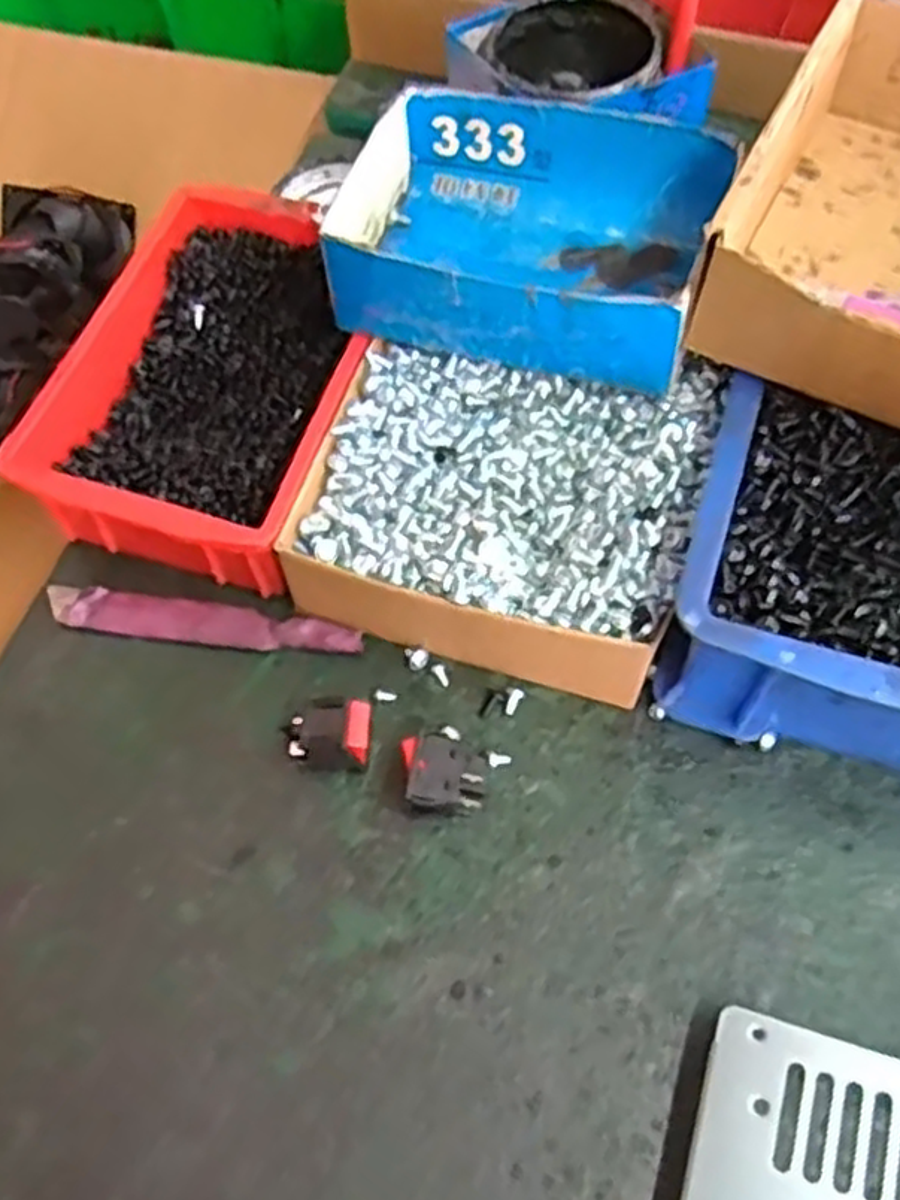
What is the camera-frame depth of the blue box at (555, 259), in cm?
43.9
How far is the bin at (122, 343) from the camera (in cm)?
47.6
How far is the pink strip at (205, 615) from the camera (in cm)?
44.9
